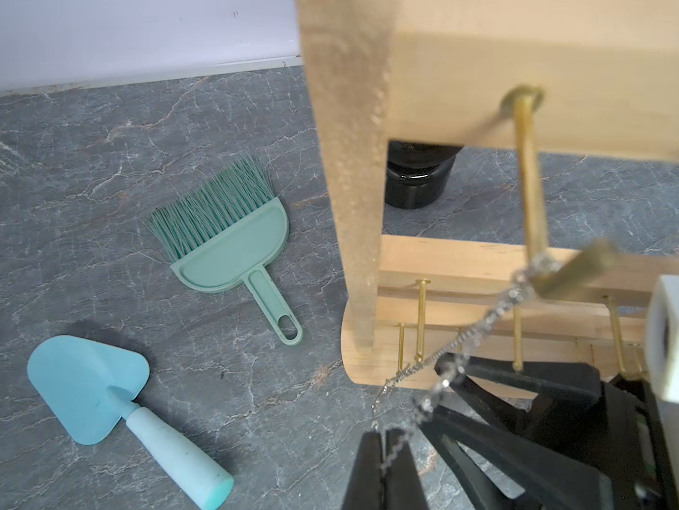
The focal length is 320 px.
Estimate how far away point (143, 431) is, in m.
0.25
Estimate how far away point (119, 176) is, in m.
0.36
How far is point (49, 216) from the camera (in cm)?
34.1
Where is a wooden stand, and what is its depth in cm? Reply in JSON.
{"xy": [654, 65], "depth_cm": 5.1}
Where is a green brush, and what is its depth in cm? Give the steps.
Location: (220, 230)
Opposite edges: (200, 187), (288, 344)
Size in pixels = sqrt((288 - 200)^2 + (344 - 187)^2) = 180 px
Real size: about 19.0 cm
Distance from the camera = focal length * real size / size in pixels = 320 * 19.0 / 180 = 33.8 cm
